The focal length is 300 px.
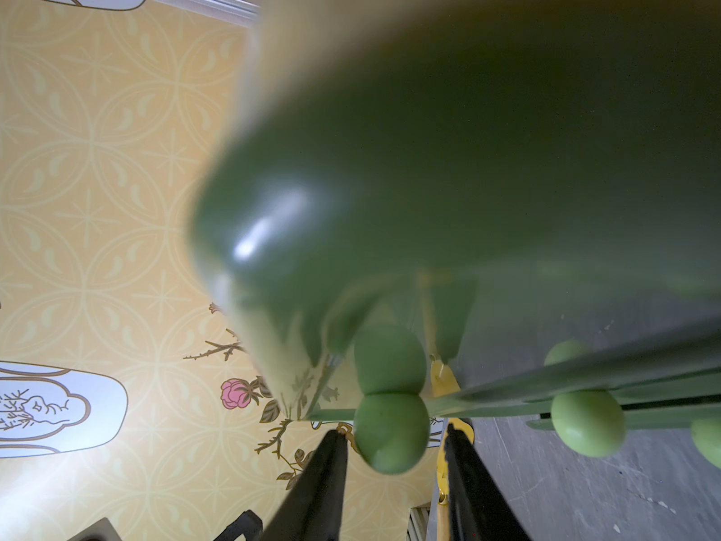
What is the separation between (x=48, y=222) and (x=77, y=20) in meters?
0.254

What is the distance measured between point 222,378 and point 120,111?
0.389 meters

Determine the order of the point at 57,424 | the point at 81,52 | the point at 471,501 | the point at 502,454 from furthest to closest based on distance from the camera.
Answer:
the point at 57,424 → the point at 81,52 → the point at 502,454 → the point at 471,501

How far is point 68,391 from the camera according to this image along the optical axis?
1.557 feet

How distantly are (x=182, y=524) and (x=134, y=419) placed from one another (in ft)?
0.572

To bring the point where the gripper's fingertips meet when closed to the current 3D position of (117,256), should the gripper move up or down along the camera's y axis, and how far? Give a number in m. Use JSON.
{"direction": "up", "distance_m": 0.069}

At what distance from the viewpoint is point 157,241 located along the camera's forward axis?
479 millimetres

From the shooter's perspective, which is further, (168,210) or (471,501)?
(168,210)

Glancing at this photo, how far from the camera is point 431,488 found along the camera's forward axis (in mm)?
561

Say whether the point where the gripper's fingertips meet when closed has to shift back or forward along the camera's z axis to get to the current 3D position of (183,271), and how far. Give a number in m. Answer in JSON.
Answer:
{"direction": "forward", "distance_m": 0.394}

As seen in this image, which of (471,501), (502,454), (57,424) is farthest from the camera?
(57,424)

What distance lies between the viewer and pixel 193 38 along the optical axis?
0.472 m

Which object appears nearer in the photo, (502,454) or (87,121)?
(502,454)

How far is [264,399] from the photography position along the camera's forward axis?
51.5 cm

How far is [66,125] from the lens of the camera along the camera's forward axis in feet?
1.474

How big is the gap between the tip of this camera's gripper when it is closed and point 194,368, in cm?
49.1

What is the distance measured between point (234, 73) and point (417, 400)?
550mm

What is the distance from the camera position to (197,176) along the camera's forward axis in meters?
0.486

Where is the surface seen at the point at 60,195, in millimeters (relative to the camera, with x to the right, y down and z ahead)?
(-405, -94, 453)

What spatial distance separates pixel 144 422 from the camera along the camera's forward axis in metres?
0.491

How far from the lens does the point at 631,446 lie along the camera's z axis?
0.613 ft

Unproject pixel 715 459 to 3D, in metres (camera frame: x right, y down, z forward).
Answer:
(0.148, 0.074, 0.112)

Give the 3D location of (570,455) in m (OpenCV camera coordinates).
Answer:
(0.171, 0.140, 0.231)

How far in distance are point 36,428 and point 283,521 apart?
620mm

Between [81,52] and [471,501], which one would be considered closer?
[471,501]

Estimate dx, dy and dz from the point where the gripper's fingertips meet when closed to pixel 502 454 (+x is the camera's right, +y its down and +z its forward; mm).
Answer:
(143, 132, 217)

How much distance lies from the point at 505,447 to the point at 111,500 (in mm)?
571
